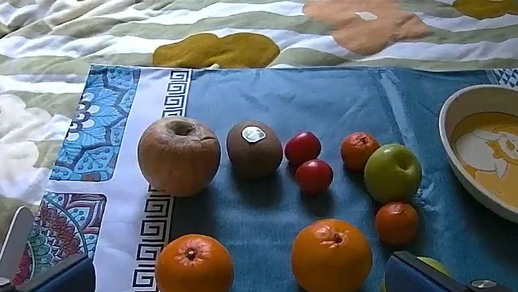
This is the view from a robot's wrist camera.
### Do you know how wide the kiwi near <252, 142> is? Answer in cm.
4.8

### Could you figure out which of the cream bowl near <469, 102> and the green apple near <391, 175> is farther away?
cream bowl

